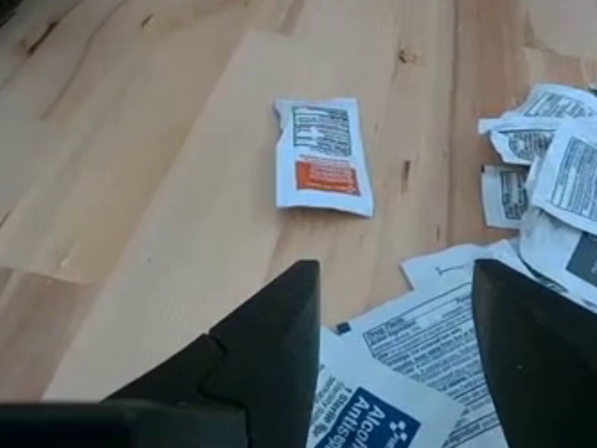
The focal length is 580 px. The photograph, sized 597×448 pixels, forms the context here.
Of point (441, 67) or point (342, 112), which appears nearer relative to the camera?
point (342, 112)

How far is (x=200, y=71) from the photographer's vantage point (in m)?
0.245

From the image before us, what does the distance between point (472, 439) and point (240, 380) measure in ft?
0.311

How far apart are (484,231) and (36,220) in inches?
5.65

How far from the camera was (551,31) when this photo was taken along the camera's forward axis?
28.4 centimetres

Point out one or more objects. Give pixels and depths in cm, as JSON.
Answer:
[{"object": "blue-printed packet", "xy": [371, 434], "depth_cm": 14.1}]

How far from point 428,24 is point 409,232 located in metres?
0.140

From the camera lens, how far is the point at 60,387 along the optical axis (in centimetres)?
15.3

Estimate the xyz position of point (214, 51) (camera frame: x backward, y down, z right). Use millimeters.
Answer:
(-254, -76, -36)

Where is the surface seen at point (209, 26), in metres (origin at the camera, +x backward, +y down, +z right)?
(-0.268, -0.091, -0.041)

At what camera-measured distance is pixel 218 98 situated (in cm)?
23.3

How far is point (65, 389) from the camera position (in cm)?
15.2

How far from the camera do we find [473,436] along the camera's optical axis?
5.47 inches

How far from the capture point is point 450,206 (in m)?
0.199

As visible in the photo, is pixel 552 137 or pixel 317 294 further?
pixel 552 137

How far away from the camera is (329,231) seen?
0.190 meters

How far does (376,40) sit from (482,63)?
0.166 ft

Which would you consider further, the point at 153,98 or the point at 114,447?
the point at 153,98
